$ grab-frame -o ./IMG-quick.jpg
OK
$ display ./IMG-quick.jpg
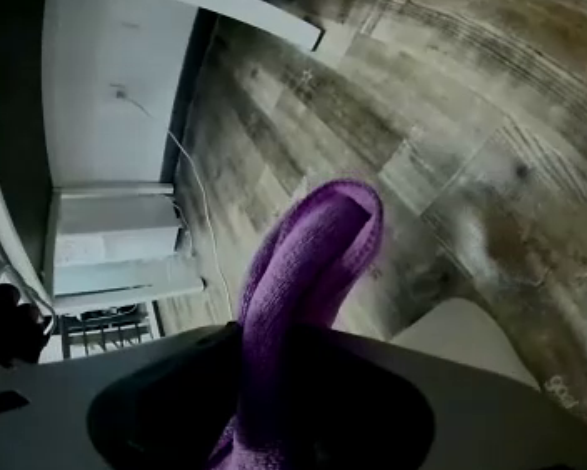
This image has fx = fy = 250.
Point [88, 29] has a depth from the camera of 605 millimetres.
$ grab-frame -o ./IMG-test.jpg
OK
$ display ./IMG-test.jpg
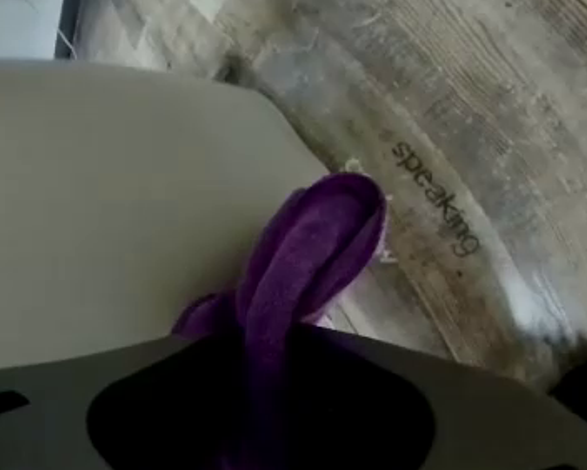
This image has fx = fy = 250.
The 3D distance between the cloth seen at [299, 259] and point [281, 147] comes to 165 millimetres.
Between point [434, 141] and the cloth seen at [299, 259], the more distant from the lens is point [434, 141].
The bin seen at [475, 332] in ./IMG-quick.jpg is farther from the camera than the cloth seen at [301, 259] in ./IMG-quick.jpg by 183 millimetres.
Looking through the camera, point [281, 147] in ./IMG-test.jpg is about 235 millimetres away.
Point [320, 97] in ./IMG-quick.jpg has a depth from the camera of 495 millimetres.
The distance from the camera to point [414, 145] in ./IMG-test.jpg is 209 millimetres.
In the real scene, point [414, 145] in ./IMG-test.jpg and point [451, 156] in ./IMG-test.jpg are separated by 33 millimetres, point to point.
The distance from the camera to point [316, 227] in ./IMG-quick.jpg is 105 millimetres.
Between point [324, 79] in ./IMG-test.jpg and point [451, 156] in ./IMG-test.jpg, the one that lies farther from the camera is point [324, 79] in ./IMG-test.jpg.
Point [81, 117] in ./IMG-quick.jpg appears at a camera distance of 857 millimetres.
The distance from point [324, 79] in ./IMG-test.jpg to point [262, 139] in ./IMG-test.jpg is 97 millimetres.
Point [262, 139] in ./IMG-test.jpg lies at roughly 222 millimetres from the camera.
